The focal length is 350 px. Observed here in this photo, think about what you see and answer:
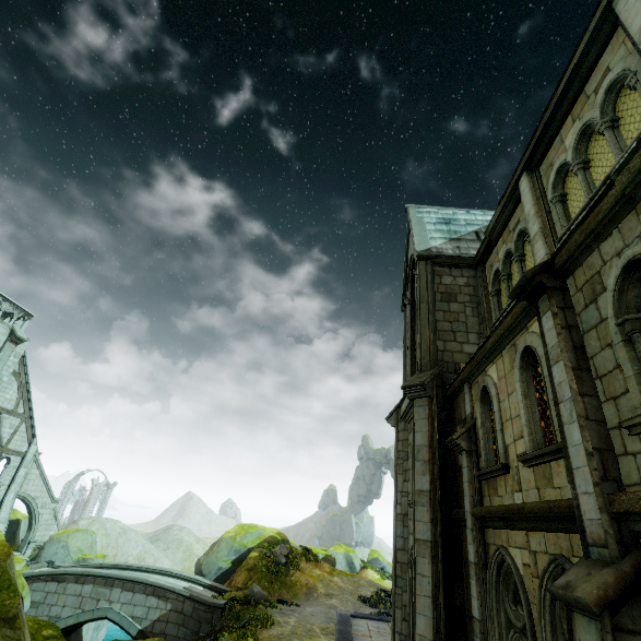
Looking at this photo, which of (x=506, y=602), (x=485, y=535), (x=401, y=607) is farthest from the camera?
(x=401, y=607)

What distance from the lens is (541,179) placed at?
9436 mm

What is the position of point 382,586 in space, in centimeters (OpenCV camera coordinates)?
(493, 2084, 2731)

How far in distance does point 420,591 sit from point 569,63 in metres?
13.2

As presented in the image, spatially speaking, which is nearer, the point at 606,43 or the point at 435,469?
the point at 606,43

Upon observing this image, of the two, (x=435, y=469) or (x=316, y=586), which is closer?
(x=435, y=469)

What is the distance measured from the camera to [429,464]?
10152mm

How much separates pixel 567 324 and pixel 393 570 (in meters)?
11.3

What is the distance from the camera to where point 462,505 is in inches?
381

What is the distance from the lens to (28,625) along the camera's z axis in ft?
30.6

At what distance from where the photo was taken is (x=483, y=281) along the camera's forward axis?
13.2 metres

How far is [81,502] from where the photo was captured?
3140 inches

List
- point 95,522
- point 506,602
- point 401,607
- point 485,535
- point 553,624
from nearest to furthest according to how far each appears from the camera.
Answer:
point 553,624, point 506,602, point 485,535, point 401,607, point 95,522

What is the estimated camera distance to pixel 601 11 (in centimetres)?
688

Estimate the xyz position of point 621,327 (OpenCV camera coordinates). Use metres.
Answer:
(3.84, 0.08, 4.35)

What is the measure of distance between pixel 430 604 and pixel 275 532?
23154mm

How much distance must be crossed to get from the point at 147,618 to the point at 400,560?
582 inches

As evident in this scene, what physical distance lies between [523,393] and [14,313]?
26.7 m

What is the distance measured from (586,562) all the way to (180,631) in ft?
70.2

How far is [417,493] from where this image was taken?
10.0 meters

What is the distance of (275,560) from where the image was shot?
23611 millimetres

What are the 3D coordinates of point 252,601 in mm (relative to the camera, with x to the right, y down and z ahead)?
(-3393, 14203, 17817)

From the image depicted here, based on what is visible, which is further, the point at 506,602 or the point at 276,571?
the point at 276,571
